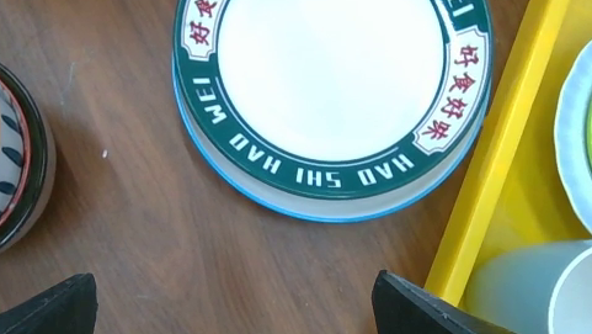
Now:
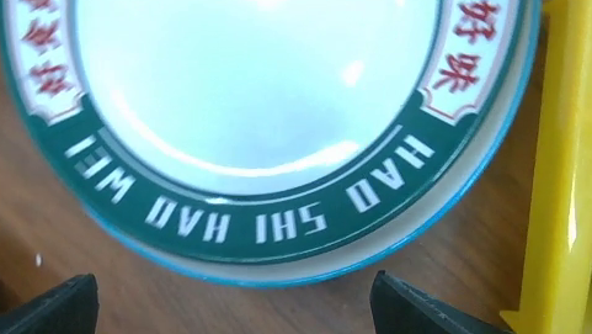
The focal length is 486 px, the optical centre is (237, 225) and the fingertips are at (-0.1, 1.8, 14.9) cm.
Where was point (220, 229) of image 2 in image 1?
[274, 166]
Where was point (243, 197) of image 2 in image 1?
[291, 154]
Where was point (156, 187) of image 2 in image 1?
[239, 127]
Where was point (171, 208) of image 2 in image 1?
[245, 142]
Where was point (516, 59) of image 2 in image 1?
[467, 134]
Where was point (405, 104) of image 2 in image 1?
[403, 137]
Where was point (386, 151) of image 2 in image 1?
[386, 158]
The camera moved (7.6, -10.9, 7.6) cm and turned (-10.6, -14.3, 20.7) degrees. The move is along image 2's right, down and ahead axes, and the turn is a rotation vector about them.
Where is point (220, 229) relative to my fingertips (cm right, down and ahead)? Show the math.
Match in image 1: (274, 166)
Lens distortion: small
With the camera's turn undone = (274, 166) rotated by (10.6, 14.3, -20.7) degrees = (360, 35)
Parallax in y = 35 - 229 = -194 px
Pixels from centre = 35 - 225 = -190 px
Depth = (focal length · move down - pixels from centre · move ahead) / parallax = (486 · (-10.9) - (-190) · 7.6) / (-194) = (-5297.4 - (-1444)) / (-194) = -3853.4 / (-194) = 19.9 cm
Right of the camera = (x - centre x) · depth / focal length = (220 - 237) · 19.9 / 486 = -0.7 cm
Down from the camera = (y - centre y) · depth / focal length = (229 - 225) · 19.9 / 486 = 0.2 cm
From the fingertips = (right, down, depth) - fingertips = (-0.7, 0.2, 19.9) - (-0.1, 1.8, 14.9) = (-0.6, -1.6, 5.0) cm
Is that point where the fingertips would close? no
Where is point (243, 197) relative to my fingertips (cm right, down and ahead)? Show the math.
Match in image 1: (291, 154)
Lens distortion: small
With the camera's turn undone = (291, 154) rotated by (10.6, 14.3, -20.7) degrees = (374, 14)
Parallax in y = 14 - 197 = -183 px
Pixels from centre = 14 - 225 = -211 px
Depth = (focal length · move down - pixels from centre · move ahead) / parallax = (486 · (-10.9) - (-211) · 7.6) / (-183) = (-5297.4 - (-1603.6)) / (-183) = -3693.8 / (-183) = 20.2 cm
Right of the camera = (x - centre x) · depth / focal length = (243 - 237) · 20.2 / 486 = 0.2 cm
Down from the camera = (y - centre y) · depth / focal length = (197 - 225) · 20.2 / 486 = -1.2 cm
From the fingertips = (right, down, depth) - fingertips = (0.2, -1.2, 20.2) - (-0.1, 1.8, 14.9) = (0.3, -3.0, 5.3) cm
Is that point where the fingertips would close? no
